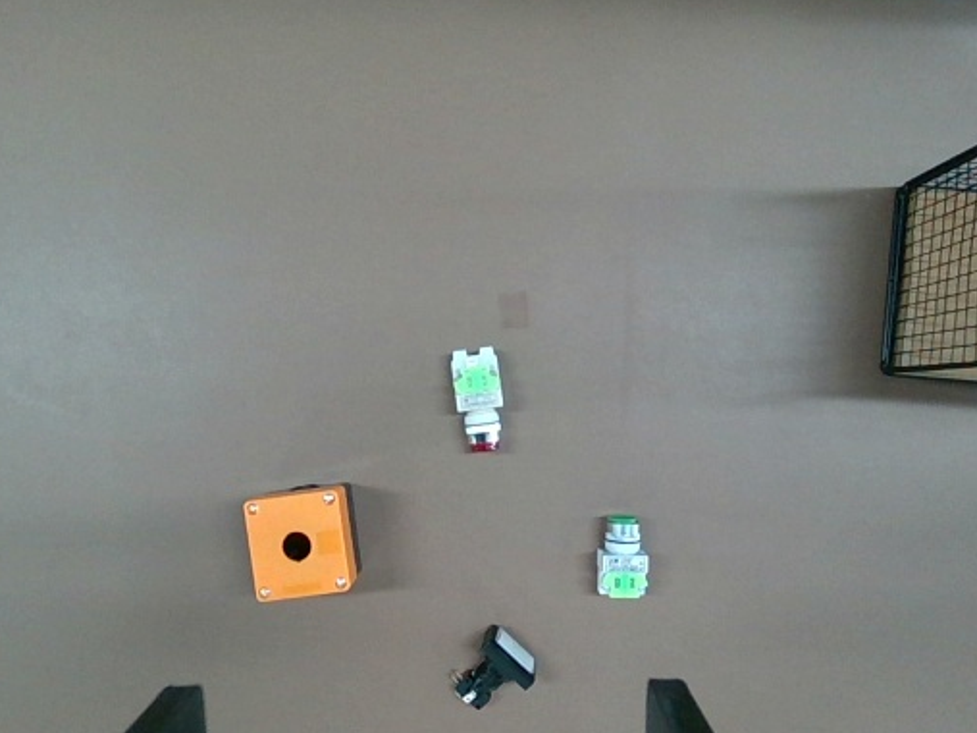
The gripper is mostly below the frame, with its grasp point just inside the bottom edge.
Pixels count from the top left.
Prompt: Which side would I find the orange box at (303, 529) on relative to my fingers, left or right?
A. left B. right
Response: A

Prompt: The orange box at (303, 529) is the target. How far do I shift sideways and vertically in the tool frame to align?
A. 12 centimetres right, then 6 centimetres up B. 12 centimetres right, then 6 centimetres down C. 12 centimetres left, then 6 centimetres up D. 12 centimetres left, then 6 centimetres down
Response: D

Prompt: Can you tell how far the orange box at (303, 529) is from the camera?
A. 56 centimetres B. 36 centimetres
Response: A

